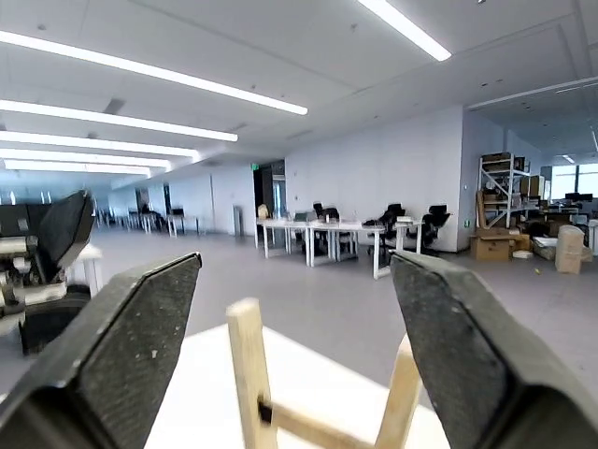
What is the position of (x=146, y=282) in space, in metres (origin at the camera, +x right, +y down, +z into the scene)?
(-0.037, 0.010, 0.071)

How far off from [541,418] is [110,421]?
0.262 ft

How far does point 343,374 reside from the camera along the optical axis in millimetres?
542

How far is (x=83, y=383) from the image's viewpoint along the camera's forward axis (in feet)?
0.173

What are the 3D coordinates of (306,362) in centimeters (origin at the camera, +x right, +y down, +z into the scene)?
(2.3, 24.7, 58.7)

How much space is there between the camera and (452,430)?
0.064 meters

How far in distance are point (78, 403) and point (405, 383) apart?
0.505 ft

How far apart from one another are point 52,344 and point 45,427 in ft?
0.051

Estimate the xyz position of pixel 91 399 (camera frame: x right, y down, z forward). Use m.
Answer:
(-0.039, 0.030, 0.054)

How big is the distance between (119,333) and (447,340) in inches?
2.90

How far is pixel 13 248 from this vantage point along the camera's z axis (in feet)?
0.638

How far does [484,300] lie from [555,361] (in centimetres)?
1.7

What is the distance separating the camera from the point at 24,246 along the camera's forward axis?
0.196m

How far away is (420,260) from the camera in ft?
0.269

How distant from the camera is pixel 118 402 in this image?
61 millimetres

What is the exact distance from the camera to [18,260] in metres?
0.195

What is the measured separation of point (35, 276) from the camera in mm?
196

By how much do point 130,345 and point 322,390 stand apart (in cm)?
50.5
